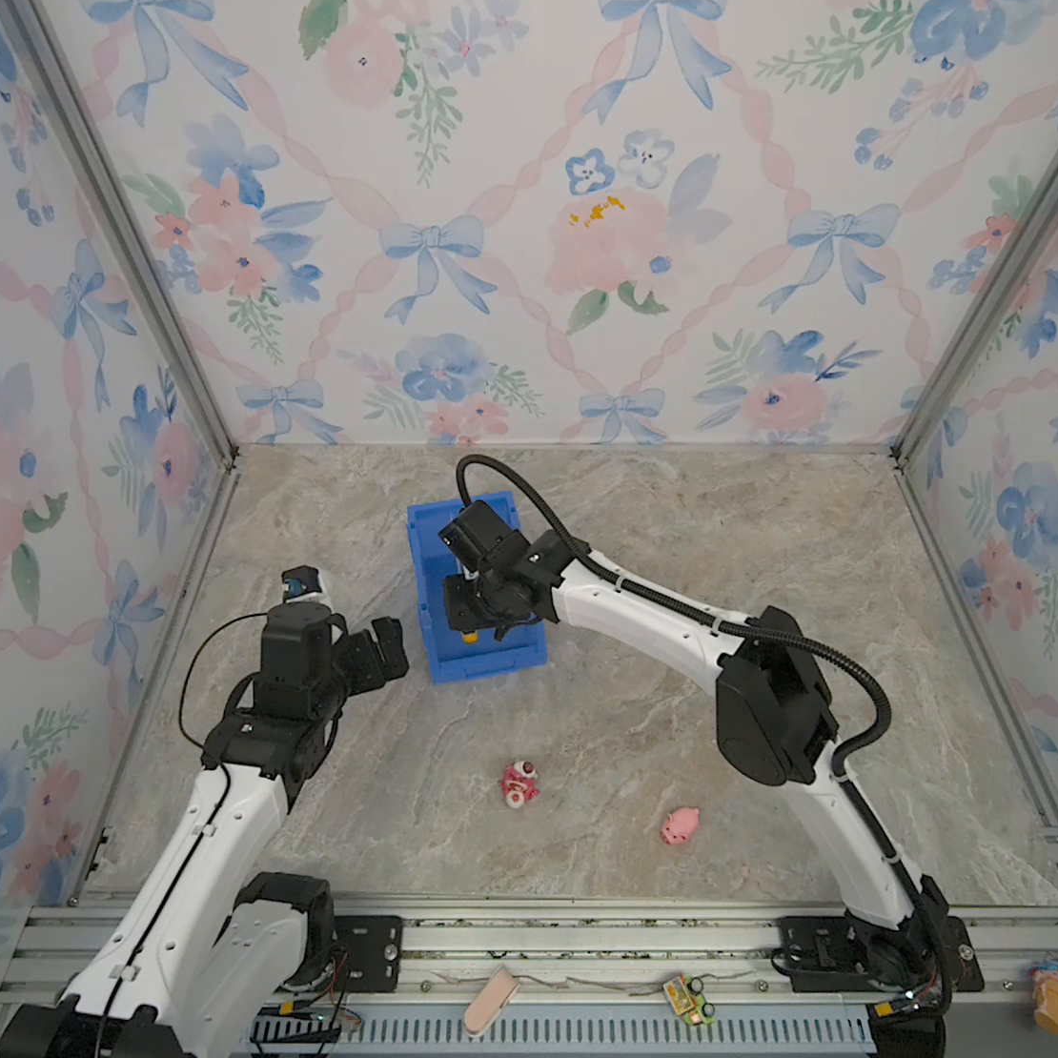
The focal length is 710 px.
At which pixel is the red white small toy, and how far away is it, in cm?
(518, 784), 82.9 cm
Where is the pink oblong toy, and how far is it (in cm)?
(498, 994), 71.1 cm
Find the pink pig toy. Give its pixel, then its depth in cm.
(680, 825), 82.3 cm
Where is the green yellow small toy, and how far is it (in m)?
(682, 991), 0.712 m
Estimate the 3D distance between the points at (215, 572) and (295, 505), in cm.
16.1
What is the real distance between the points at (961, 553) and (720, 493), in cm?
37.9
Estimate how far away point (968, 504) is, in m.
1.093
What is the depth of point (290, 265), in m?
1.004
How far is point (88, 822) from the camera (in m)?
0.892
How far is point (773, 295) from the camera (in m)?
1.036
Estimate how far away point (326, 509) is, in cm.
114.6
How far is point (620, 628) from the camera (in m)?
0.639
